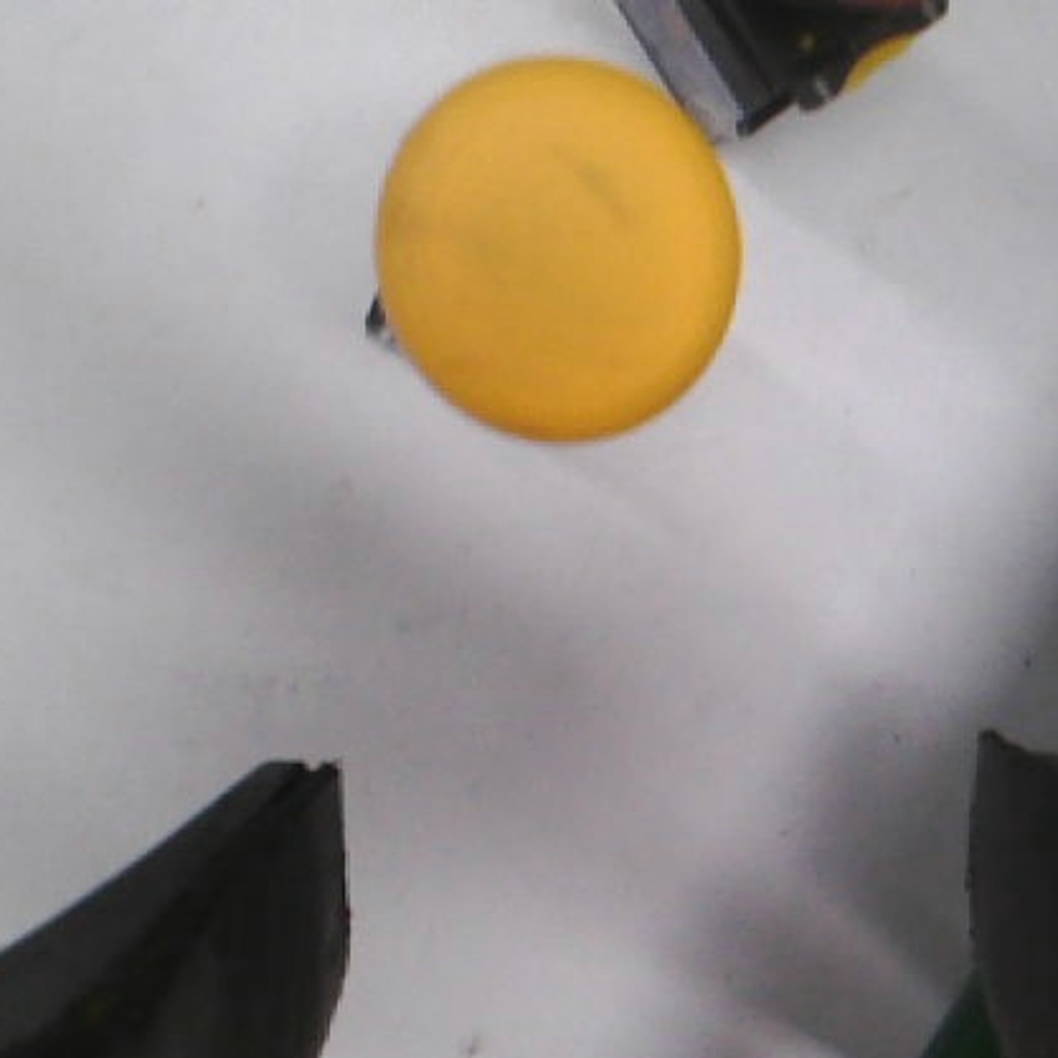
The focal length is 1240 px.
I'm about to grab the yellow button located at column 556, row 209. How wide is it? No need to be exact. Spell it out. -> Four centimetres
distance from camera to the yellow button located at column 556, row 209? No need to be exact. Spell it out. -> Thirteen centimetres
